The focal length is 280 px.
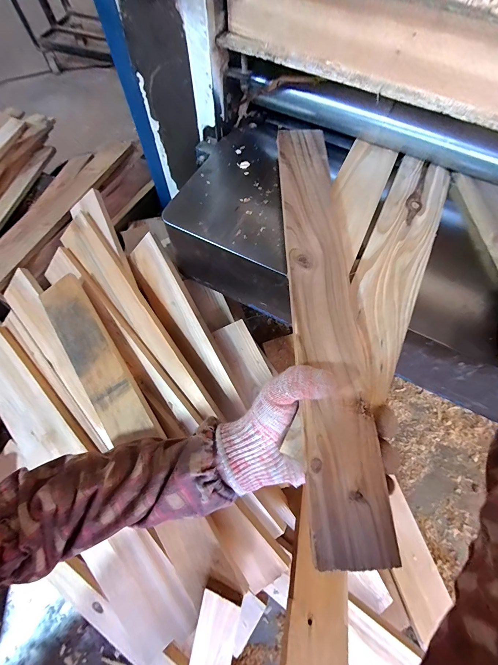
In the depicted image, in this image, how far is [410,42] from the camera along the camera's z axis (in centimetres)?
26.5

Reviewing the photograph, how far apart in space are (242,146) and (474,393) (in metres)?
0.458

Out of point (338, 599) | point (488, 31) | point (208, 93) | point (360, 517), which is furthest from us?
point (208, 93)

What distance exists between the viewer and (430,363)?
0.342 metres

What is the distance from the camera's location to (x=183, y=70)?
1.161ft

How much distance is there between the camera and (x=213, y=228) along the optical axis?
1.173 feet

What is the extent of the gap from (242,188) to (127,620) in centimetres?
61.0

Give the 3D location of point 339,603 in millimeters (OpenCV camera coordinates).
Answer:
(102, 302, 314)

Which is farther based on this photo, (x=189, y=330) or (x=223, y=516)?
(x=189, y=330)

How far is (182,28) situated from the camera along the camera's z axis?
1.038 feet

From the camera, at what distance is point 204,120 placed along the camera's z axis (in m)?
0.401

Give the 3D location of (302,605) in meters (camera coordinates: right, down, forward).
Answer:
(0.058, 0.295, 0.303)

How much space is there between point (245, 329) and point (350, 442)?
263mm

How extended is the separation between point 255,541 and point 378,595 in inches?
8.77

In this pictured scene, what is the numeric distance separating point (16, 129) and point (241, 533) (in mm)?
979

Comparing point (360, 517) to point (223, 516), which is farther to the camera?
point (223, 516)

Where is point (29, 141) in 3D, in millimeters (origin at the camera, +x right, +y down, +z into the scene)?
(-562, -488, 719)

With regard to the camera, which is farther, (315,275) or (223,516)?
(223,516)

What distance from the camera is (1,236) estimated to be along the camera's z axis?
0.631 m

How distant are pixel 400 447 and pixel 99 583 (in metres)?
0.510

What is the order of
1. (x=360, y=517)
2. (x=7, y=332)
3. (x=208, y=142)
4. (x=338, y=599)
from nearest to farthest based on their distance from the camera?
(x=360, y=517) → (x=338, y=599) → (x=208, y=142) → (x=7, y=332)

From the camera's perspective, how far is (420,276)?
31.5 cm

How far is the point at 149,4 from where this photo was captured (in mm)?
315
